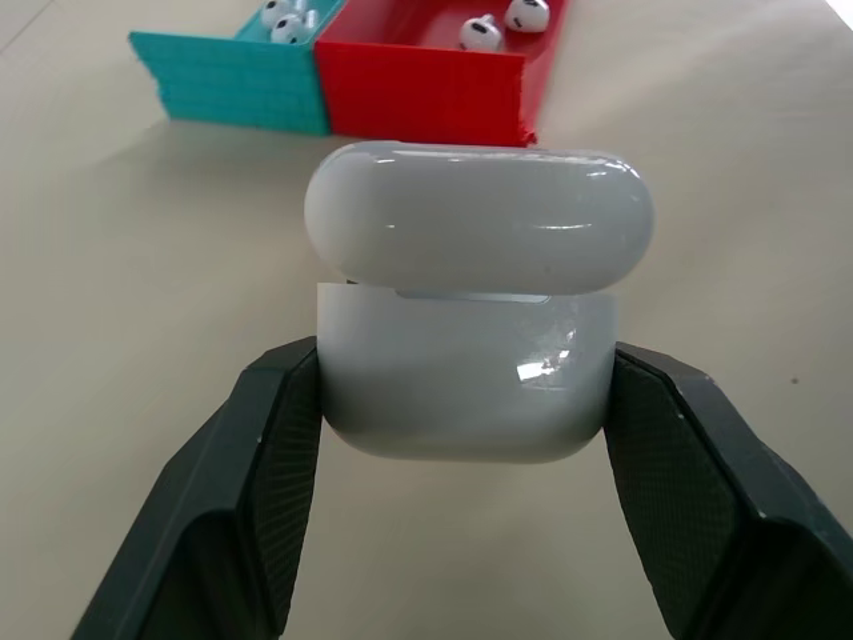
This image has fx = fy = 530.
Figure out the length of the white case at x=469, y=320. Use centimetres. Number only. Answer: 4.8
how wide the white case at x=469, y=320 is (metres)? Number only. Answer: 0.027
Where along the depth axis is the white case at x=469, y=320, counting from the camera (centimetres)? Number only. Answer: 8.3
